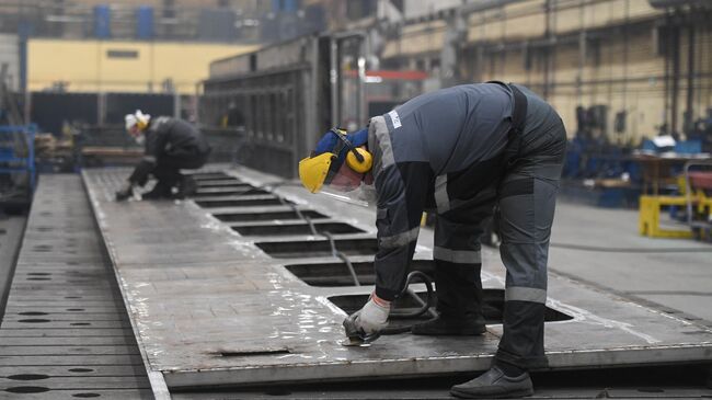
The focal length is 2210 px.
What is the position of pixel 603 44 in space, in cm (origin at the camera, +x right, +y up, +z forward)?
(474, 298, 4239)

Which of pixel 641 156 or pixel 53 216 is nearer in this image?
pixel 53 216

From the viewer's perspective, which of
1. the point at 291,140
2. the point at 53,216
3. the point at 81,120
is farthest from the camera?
the point at 81,120

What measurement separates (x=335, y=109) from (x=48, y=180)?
6205mm

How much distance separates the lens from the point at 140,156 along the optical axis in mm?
43351

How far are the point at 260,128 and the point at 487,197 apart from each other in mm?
28287

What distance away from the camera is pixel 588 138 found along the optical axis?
40.6 meters

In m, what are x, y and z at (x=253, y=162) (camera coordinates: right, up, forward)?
(-1.84, 0.67, 39.72)

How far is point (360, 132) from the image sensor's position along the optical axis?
35.4ft

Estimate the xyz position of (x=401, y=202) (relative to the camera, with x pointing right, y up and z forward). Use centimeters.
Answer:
(21, -1, 1023)

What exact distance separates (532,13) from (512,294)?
37.3m

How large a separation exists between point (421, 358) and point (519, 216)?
0.88 meters

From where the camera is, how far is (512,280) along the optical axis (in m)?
10.4

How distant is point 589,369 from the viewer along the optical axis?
10.8 meters

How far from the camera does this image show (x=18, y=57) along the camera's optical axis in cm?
5663

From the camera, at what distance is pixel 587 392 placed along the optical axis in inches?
418

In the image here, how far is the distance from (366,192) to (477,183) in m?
0.55

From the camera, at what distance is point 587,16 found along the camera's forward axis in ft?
141

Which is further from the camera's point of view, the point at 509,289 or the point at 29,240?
the point at 29,240

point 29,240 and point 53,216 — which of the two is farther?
point 53,216

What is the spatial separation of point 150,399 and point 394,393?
1.17m

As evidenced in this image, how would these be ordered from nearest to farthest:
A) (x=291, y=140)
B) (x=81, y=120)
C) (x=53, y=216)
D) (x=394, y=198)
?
(x=394, y=198)
(x=53, y=216)
(x=291, y=140)
(x=81, y=120)

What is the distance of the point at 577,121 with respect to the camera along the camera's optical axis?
41551mm
